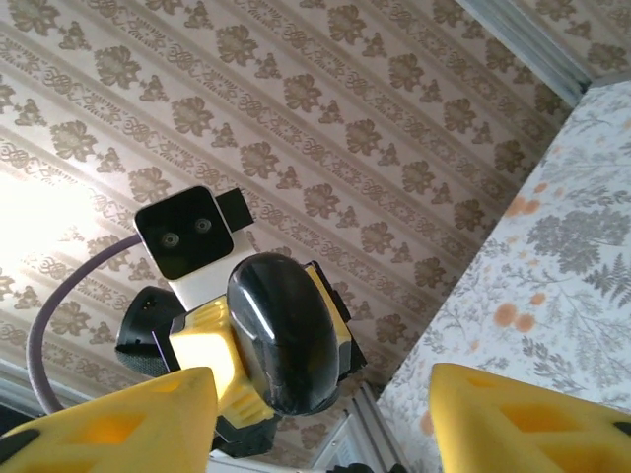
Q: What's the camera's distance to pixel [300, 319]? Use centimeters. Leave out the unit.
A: 9.9
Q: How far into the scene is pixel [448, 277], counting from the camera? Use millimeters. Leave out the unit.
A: 798
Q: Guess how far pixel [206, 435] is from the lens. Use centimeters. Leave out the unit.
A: 8.4
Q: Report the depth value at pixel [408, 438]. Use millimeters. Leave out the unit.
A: 613
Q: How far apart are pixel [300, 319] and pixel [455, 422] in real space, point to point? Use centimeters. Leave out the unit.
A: 4.3
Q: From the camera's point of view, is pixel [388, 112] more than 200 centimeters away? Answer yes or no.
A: No
